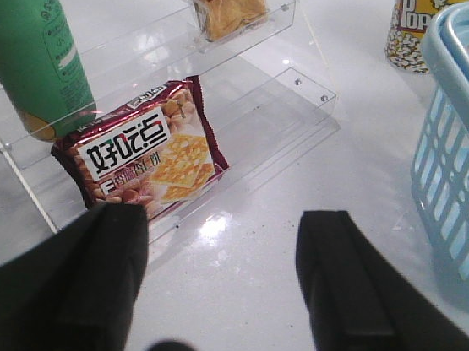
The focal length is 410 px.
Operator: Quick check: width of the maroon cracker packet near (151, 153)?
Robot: I'd estimate 13.6 cm.
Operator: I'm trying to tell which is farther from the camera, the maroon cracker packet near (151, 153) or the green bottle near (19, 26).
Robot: That would be the maroon cracker packet.
